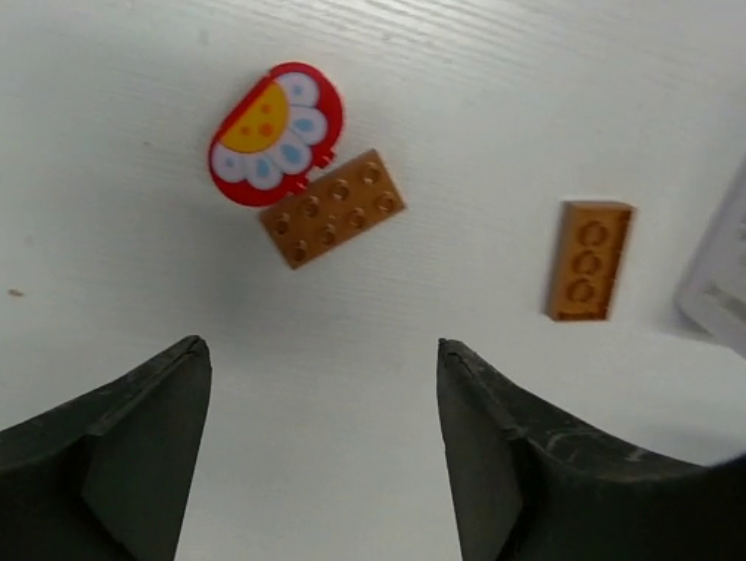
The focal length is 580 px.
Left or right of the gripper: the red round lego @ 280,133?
Left.

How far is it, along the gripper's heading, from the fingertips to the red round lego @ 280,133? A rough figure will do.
115 millimeters.

